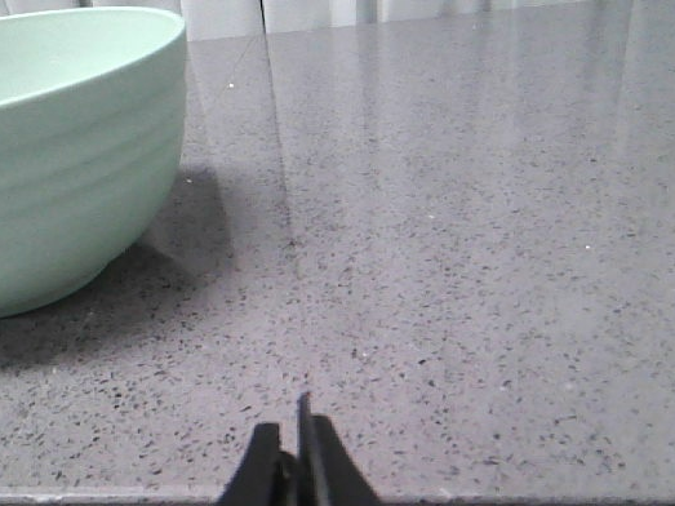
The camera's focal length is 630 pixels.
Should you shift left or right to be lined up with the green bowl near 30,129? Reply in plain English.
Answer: From the hand's current position, the green bowl near 30,129 is to the left.
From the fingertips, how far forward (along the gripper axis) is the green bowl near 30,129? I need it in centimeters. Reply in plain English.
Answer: The approach-axis offset between the TCP and the green bowl near 30,129 is 10.1cm.
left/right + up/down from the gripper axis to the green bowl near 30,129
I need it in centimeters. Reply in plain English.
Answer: The sideways and vertical offset from the gripper's axis to the green bowl near 30,129 is 8.0cm to the left and 5.0cm up.
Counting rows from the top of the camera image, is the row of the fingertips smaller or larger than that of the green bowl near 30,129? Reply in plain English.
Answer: The row number is larger for the fingertips.
